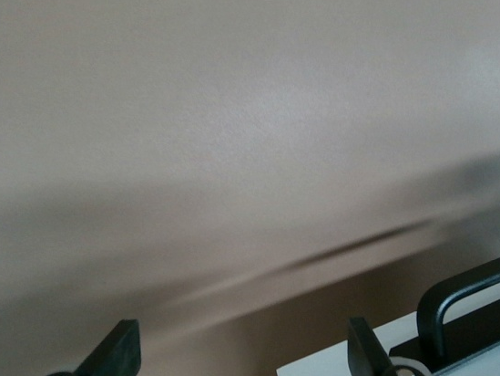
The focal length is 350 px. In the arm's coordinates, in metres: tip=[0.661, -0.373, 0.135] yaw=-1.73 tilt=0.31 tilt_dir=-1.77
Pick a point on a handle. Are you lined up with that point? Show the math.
Handle: pixel (496, 271)
Spot straight below the gripper: (204, 248)
Error right in the picture ≈ 0.148 m
Error up in the picture ≈ 0.010 m (measured in the arm's xy plane; from this camera angle, the point appears below the landing spot)
Picture right, in the arm's axes = (cos(yaw), sin(yaw)) = (cos(-1.73), sin(-1.73)) = (-0.159, -0.987)
Picture up, in the arm's axes = (-sin(yaw), cos(yaw)) = (0.987, -0.159)
Move = error right · picture right + error up · picture up = 0.148 · (-0.159, -0.987) + 0.010 · (0.987, -0.159) = (-0.014, -0.148) m
Goal = tip + move = (0.661, -0.373) + (-0.014, -0.148) = (0.647, -0.521) m
Length of the move = √((-0.014)² + (-0.148)²) = 0.149 m
Lined up (within 0.02 m)? 0.149 ≥ 0.02, so no
